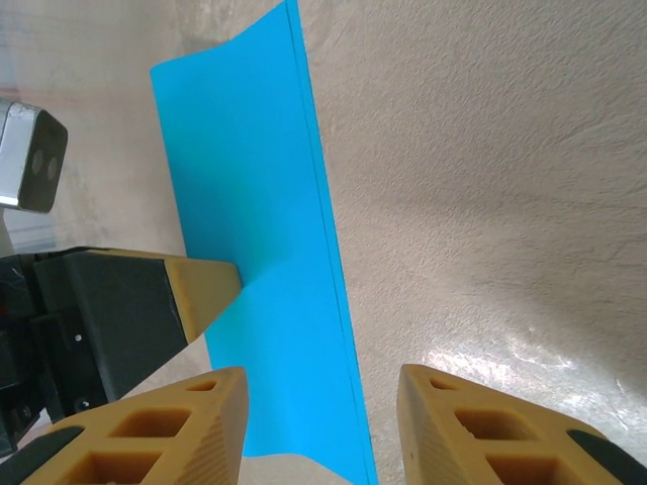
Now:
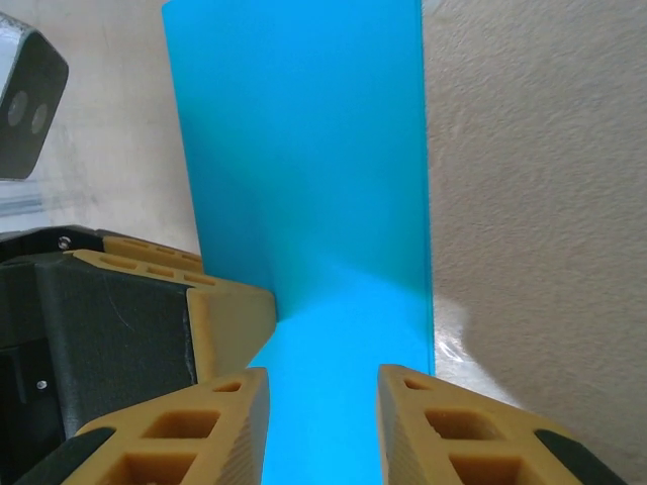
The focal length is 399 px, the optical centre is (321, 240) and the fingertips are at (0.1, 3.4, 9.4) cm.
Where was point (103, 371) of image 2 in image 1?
[116, 321]
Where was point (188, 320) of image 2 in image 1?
[168, 281]
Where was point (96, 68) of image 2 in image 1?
[102, 122]
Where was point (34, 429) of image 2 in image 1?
[79, 370]
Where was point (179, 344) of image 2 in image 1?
[164, 298]
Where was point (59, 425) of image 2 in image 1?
[93, 366]
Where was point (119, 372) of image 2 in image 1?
[126, 321]
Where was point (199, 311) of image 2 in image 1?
[175, 274]
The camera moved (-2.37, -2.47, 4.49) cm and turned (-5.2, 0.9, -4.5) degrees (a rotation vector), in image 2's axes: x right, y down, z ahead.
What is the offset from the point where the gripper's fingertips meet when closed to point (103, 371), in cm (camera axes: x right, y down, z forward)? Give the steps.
Match in image 1: (116, 321)
Lens distortion: small
Without the rotation = (116, 321) rotated by (5.2, -0.9, 4.5) degrees = (106, 268)
Parallax in y = 268 - 371 = -103 px
Pixels from centre = 268 - 240 = 28 px
Depth = (focal length * move down - pixels from centre * move ahead) / parallax = (399 * (-2.47) - 28 * 4.49) / (-103) = (-985.53 - 125.72) / (-103) = -1111.25 / (-103) = 10.8 cm
Right of the camera = (x - centre x) * depth / focal length = (103 - 321) * 10.8 / 399 = -5.9 cm
Down from the camera = (y - centre y) * depth / focal length = (371 - 240) * 10.8 / 399 = 3.5 cm
From the fingertips = (right, down, depth) - fingertips = (-5.9, 3.5, 10.8) - (0.1, 3.4, 9.4) = (-6.0, 0.1, 1.4) cm
If I closed now, would that point be between the fingertips? no
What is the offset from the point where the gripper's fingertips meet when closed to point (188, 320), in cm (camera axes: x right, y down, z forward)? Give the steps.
Match in image 1: (168, 281)
Lens distortion: small
Without the rotation = (168, 281) rotated by (5.2, -0.9, 4.5) degrees = (160, 232)
Parallax in y = 232 - 320 = -88 px
Pixels from centre = 232 - 240 = -8 px
Depth = (focal length * move down - pixels from centre * move ahead) / parallax = (399 * (-2.47) - (-8) * 4.49) / (-88) = (-985.53 - (-35.92)) / (-88) = -949.61 / (-88) = 10.8 cm
Right of the camera = (x - centre x) * depth / focal length = (188 - 321) * 10.8 / 399 = -3.6 cm
Down from the camera = (y - centre y) * depth / focal length = (320 - 240) * 10.8 / 399 = 2.2 cm
From the fingertips = (right, down, depth) - fingertips = (-3.6, 2.2, 10.8) - (0.1, 3.4, 9.4) = (-3.7, -1.2, 1.4) cm
If I closed now, would that point be between the fingertips? no
